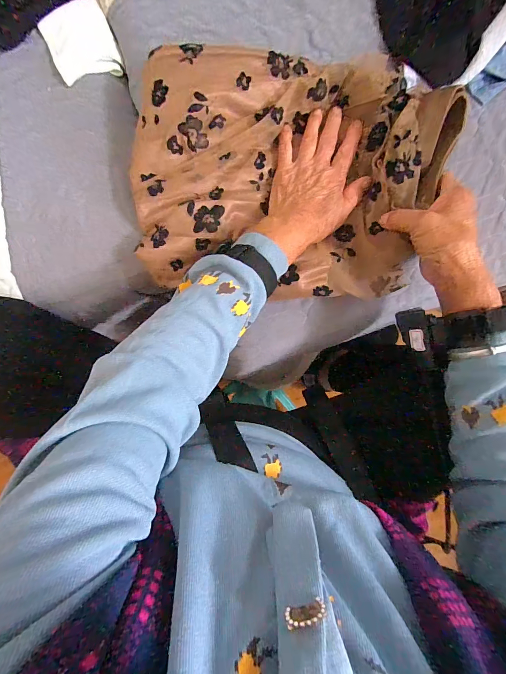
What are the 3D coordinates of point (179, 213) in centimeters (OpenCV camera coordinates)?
(-8.9, -15.0, 38.1)

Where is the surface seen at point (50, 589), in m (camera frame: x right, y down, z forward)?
(-0.085, 0.106, 0.131)

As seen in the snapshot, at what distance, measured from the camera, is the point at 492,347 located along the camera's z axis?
290 millimetres

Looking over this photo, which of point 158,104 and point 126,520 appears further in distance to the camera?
point 158,104

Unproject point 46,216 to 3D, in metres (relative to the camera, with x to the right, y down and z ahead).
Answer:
(-0.274, -0.160, 0.415)

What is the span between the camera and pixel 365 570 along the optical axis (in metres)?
0.209

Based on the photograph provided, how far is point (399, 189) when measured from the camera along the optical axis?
13.40 inches

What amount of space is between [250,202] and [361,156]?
142 mm

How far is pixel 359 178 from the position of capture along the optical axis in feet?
1.219

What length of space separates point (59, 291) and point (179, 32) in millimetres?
367

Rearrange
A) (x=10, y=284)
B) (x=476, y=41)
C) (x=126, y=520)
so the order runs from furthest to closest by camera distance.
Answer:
1. (x=10, y=284)
2. (x=476, y=41)
3. (x=126, y=520)

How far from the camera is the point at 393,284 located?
14.82 inches

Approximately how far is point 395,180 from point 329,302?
150 millimetres

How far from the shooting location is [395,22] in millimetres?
391

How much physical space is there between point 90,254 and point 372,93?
405 mm

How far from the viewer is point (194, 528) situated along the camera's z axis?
0.186m

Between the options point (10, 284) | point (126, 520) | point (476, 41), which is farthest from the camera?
point (10, 284)

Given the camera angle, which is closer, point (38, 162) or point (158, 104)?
point (158, 104)

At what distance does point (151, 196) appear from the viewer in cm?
38.3

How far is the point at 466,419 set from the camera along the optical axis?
0.996 ft

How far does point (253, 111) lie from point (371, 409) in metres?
0.387

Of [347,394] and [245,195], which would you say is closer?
[245,195]

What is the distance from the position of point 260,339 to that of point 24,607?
12.65 inches
